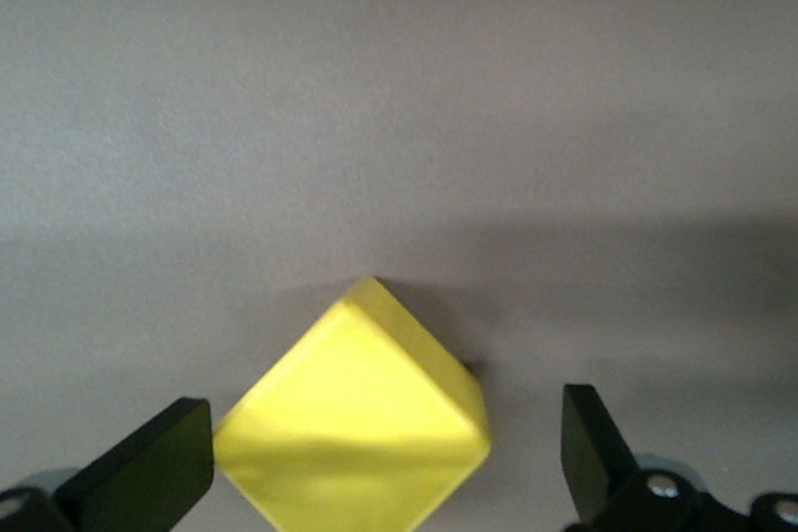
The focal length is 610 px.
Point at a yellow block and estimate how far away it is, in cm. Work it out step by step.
Position in the image: (355, 435)
Endpoints: (282, 360), (432, 511)
Span in pixels = √((432 - 282)² + (511 - 360)²) = 213 px
Physical span ≈ 4.9 cm
Distance from the camera = focal length · physical span / span in pixels = 610 · 4.9 / 213 = 14.0 cm
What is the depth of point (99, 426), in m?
0.19
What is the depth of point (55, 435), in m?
0.19
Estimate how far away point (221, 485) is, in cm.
18.7
